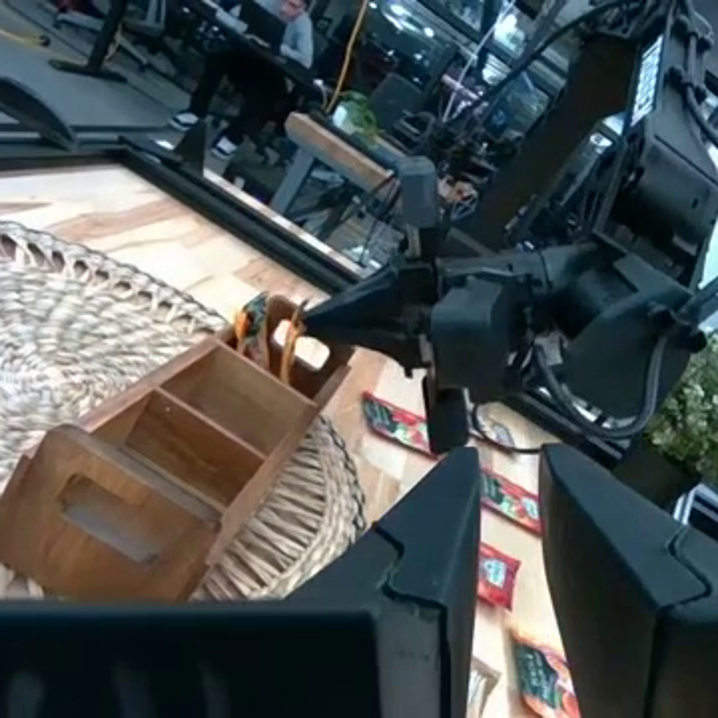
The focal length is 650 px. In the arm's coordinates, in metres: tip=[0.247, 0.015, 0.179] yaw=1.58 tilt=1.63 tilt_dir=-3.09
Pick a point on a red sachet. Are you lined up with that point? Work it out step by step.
Red sachet: at (497, 565)
Spot straight below the gripper: below the picture
Error right in the picture ≈ 0.133 m
Error up in the picture ≈ 0.302 m
Picture right, in the arm's axes = (cos(yaw), sin(yaw)) = (cos(1.58), sin(1.58)) = (-0.009, 1.000)
Picture up, in the arm's axes = (-sin(yaw), cos(yaw)) = (-1.000, -0.009)
Move = error right · picture right + error up · picture up = 0.133 · (-0.009, 1.000) + 0.302 · (-1.000, -0.009) = (-0.303, 0.130) m
New position = tip + move = (0.247, 0.015) + (-0.303, 0.130) = (-0.056, 0.145) m
Length of the move = √((-0.303)² + 0.130²) = 0.330 m
Lined up (within 0.02 m)? 0.330 ≥ 0.02, so no
